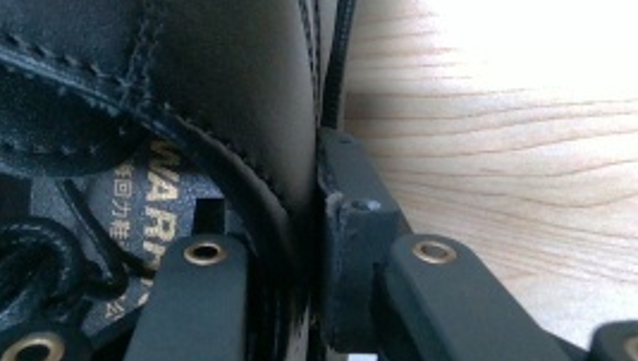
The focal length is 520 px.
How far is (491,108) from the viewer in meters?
0.155

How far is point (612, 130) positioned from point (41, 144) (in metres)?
0.138

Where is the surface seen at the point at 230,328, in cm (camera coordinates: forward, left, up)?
(6.2, 1.1, -1.8)

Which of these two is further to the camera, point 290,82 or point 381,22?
point 381,22

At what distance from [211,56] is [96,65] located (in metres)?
0.017

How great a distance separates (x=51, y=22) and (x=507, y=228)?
13.7 cm

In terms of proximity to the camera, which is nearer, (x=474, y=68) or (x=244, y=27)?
(x=244, y=27)

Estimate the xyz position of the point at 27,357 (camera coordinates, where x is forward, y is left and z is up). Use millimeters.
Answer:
(58, 34, -21)

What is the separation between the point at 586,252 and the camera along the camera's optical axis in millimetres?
155

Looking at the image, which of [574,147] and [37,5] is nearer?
[37,5]

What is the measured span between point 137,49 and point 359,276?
0.155ft

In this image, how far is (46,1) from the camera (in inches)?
2.40

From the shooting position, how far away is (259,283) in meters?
0.084

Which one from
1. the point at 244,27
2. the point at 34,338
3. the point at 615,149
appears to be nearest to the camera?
the point at 34,338

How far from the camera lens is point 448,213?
0.545 ft

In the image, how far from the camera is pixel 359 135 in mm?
172

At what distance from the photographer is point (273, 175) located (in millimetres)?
84

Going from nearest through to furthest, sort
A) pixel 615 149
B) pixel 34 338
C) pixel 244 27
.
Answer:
1. pixel 34 338
2. pixel 244 27
3. pixel 615 149

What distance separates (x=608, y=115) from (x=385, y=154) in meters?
0.060

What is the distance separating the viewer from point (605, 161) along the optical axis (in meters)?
0.148

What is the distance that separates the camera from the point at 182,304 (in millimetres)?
65

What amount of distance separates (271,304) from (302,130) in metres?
0.030

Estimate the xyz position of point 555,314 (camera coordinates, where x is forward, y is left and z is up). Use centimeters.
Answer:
(16.1, -6.6, -3.8)
